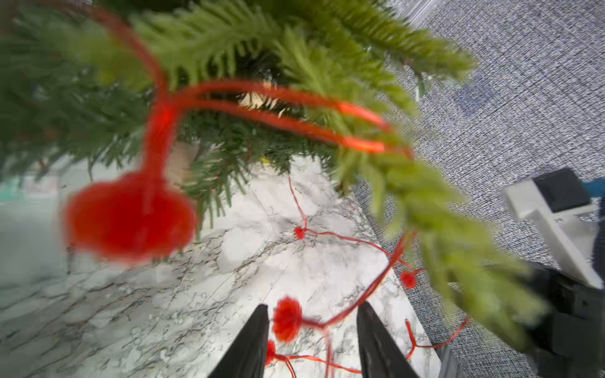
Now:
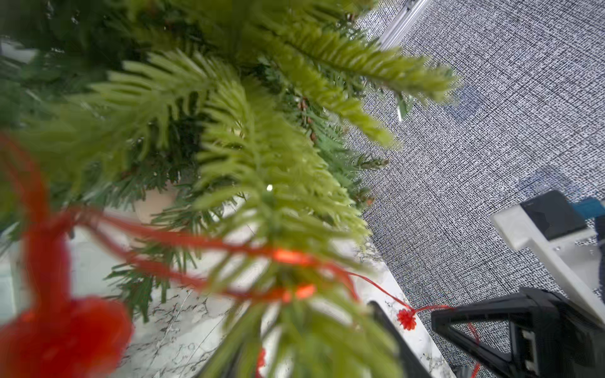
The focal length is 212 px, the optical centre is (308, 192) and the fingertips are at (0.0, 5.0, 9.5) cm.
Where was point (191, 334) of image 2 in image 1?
[204, 285]
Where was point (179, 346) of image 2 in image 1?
[193, 293]
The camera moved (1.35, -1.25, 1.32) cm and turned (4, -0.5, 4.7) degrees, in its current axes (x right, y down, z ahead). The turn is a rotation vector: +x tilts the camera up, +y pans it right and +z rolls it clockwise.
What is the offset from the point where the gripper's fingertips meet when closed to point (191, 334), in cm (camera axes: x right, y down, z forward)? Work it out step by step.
Match in image 1: (204, 285)
Lens distortion: small, but non-square pixels can throw off triangulation
Depth by eye ~ 20.6 cm
Right of the camera ~ -11.5 cm
Down from the camera ~ 13.0 cm
From the fingertips = (right, down, depth) - fingertips = (-11.5, 13.0, 20.6) - (0.0, 5.0, 9.5) = (-11.5, 8.0, 11.1) cm
Would closing now pinch that exact spot? no
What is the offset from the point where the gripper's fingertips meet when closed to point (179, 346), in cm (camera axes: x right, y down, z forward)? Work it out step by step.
Match in image 1: (193, 293)
Lens distortion: small, but non-square pixels can throw off triangulation
Depth by eye ~ 19.6 cm
Right of the camera ~ -12.1 cm
Down from the camera ~ 13.3 cm
From the fingertips = (right, down, depth) - fingertips = (-12.1, 13.3, 19.6) - (0.0, 5.0, 9.5) = (-12.1, 8.3, 10.1) cm
Would closing now pinch that exact spot? no
